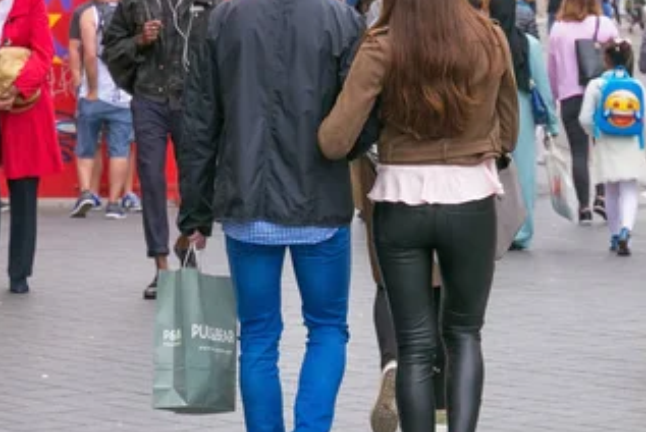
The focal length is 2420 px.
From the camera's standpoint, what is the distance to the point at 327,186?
702 cm

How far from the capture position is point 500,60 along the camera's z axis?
7.01 metres

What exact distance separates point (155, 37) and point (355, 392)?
3110 millimetres

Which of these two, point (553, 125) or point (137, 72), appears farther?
point (553, 125)

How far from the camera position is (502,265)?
45.9 feet

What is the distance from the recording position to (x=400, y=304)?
6987mm

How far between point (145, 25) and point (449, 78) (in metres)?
5.25

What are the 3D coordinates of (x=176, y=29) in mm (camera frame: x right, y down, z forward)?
(-730, -927, 12016)

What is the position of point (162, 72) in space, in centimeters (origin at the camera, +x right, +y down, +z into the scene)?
(-80, -71, 1200)

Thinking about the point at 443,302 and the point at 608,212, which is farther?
the point at 608,212

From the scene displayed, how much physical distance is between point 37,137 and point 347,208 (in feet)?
17.6

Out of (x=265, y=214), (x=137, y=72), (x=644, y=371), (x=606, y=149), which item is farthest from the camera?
(x=606, y=149)

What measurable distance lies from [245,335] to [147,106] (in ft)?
16.1

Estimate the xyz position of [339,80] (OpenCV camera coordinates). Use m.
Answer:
(0.05, -0.40, 7.07)

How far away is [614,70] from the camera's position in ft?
49.9

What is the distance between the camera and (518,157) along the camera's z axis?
14.5 metres

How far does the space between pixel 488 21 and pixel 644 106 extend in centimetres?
799

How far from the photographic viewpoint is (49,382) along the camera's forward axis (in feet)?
31.4

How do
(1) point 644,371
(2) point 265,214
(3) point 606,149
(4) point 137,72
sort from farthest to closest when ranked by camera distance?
(3) point 606,149
(4) point 137,72
(1) point 644,371
(2) point 265,214

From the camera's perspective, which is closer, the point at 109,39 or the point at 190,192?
the point at 190,192

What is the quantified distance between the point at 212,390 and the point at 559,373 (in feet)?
9.68

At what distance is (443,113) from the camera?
688cm

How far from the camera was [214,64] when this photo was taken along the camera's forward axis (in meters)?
7.09
